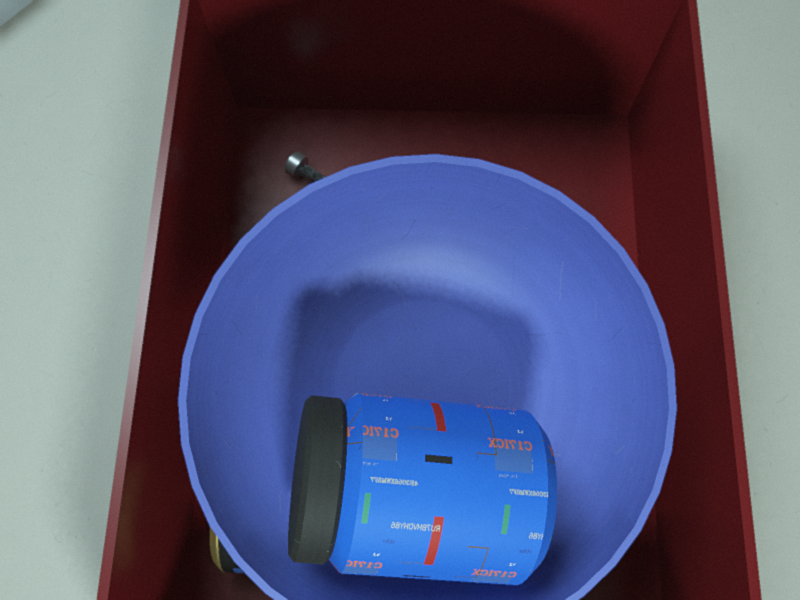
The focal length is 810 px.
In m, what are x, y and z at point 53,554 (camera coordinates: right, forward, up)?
(-0.187, 0.439, -0.138)

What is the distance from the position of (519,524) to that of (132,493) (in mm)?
164

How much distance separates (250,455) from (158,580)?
9.1cm

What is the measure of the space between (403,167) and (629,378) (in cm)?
13.0

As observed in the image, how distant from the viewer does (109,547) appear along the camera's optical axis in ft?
1.064

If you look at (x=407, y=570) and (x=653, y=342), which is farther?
(x=653, y=342)

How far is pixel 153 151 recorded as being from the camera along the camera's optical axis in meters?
0.518

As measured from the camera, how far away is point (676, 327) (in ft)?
1.355

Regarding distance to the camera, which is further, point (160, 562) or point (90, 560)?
point (90, 560)

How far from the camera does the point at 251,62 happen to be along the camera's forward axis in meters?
0.478

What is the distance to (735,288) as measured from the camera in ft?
1.590

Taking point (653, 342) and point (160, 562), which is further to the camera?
point (160, 562)

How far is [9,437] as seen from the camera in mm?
459

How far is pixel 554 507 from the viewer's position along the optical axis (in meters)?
0.303

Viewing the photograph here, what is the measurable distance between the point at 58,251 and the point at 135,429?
19.7 centimetres

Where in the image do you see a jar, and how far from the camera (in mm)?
(421, 489), 290 mm

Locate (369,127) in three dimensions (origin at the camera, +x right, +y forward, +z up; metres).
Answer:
(-0.020, 0.519, 0.110)

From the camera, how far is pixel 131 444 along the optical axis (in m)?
0.341
